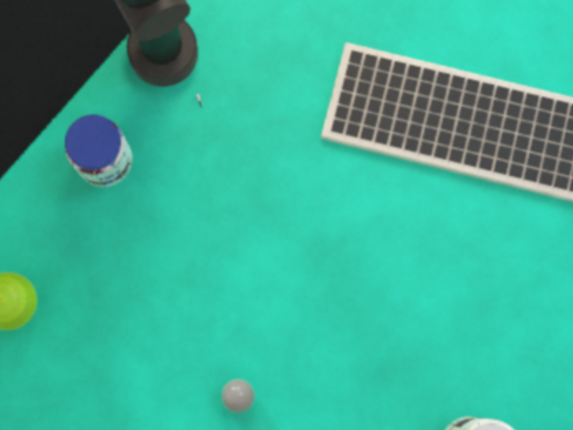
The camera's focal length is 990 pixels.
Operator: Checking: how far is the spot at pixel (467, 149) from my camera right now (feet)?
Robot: 4.1
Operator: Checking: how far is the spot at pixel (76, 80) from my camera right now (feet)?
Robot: 6.7
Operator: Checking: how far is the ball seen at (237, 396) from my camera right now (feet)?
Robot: 3.8
